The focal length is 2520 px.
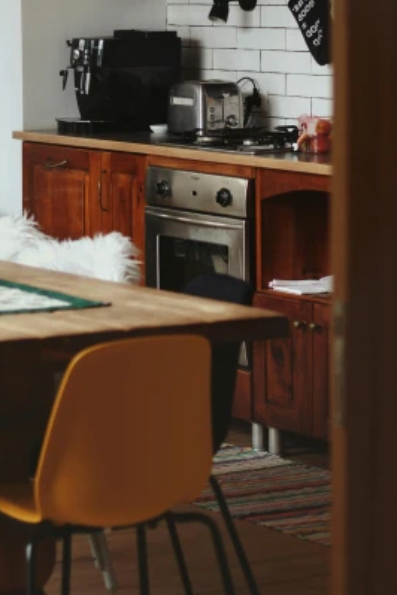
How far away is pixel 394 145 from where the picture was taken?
3506 mm

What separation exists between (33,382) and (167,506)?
733mm

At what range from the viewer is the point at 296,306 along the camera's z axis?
8.56m

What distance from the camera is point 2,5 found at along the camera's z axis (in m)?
10.5

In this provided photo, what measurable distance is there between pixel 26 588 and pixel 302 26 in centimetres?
396

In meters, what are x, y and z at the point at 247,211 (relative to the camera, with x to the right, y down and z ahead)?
(0.17, -0.30, 8.76)

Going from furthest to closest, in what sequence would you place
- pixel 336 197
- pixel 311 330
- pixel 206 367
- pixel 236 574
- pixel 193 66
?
pixel 193 66 > pixel 311 330 > pixel 236 574 > pixel 206 367 > pixel 336 197

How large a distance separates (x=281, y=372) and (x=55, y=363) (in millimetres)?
3212

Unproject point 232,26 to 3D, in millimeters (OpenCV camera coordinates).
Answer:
(139, -1122, 10375)

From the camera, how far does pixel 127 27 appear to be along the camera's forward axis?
10802 mm

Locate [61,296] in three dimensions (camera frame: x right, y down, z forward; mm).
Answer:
(-337, -4, 6205)

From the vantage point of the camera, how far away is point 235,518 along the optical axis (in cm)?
767

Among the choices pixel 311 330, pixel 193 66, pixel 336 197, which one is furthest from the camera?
pixel 193 66

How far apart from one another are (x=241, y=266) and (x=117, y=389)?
384 centimetres

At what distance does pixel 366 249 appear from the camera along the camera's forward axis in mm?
3495

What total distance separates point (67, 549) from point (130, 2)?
5592 millimetres

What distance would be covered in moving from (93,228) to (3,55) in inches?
42.2

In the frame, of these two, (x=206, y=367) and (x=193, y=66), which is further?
(x=193, y=66)

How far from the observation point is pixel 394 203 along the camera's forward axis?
11.5ft

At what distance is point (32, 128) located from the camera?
1051cm

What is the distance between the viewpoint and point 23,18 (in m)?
10.4

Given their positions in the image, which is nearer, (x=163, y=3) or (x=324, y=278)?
(x=324, y=278)

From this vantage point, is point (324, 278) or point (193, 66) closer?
point (324, 278)
